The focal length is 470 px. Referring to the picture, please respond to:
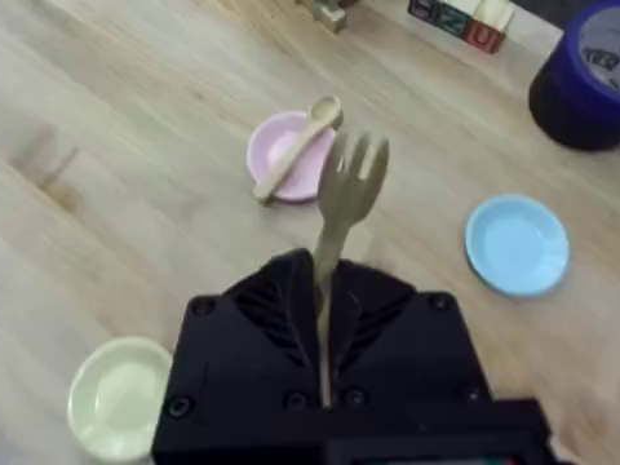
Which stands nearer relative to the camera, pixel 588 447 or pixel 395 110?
pixel 588 447

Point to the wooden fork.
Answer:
(342, 211)

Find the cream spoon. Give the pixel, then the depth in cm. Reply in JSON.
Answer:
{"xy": [299, 147], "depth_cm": 38.7}

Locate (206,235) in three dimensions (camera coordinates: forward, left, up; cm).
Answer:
(37.8, 8.3, -0.3)

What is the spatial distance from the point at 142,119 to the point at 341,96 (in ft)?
0.572

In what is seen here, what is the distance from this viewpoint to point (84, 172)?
39.5 centimetres

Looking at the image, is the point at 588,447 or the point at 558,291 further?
the point at 558,291

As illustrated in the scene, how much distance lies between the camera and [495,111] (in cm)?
41.1

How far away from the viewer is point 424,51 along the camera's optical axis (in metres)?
0.430

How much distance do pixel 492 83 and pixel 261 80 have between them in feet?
0.680

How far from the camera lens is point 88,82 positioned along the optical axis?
0.422 metres

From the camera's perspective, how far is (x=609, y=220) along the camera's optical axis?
1.247ft

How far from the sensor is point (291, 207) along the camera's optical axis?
1.263 ft

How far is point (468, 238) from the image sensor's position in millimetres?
364

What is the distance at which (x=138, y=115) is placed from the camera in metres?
0.411

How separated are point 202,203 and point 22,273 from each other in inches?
5.76

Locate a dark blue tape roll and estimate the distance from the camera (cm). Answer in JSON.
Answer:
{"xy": [614, 71], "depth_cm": 39.7}

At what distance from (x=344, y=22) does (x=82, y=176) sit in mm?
267

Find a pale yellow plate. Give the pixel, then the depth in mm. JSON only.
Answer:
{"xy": [122, 395], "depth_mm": 337}

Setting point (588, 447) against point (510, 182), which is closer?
point (588, 447)

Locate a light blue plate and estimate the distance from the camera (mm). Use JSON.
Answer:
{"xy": [517, 243], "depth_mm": 370}

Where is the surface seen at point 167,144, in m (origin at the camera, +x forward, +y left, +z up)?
(0.403, 0.121, 0.075)

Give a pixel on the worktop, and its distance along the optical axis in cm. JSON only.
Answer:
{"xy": [53, 105], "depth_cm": 41.5}
